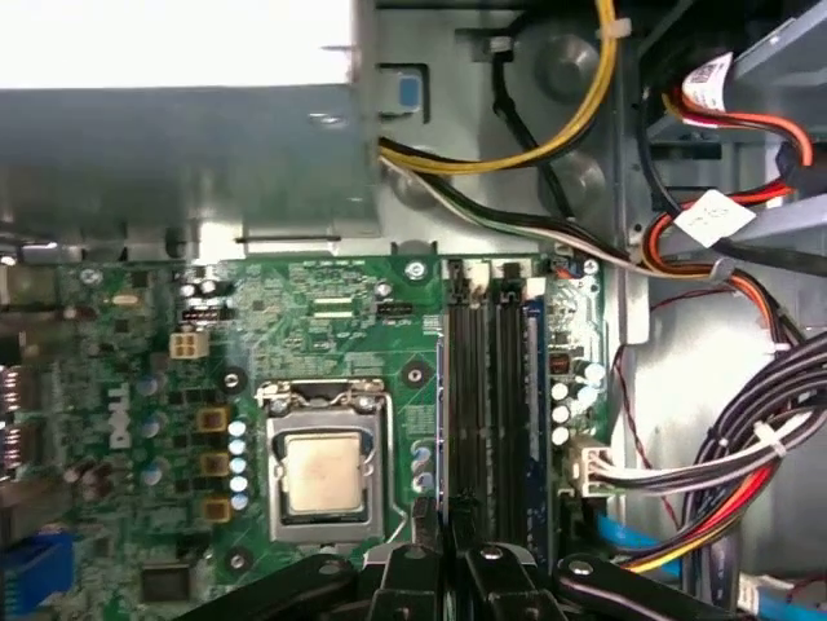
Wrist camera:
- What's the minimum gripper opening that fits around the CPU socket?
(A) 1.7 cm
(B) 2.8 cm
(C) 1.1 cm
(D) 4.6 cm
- (D)
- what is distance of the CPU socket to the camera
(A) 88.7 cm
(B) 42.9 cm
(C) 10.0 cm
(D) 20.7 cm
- (D)
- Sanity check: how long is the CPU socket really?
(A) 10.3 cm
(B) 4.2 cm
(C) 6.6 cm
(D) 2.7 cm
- (C)
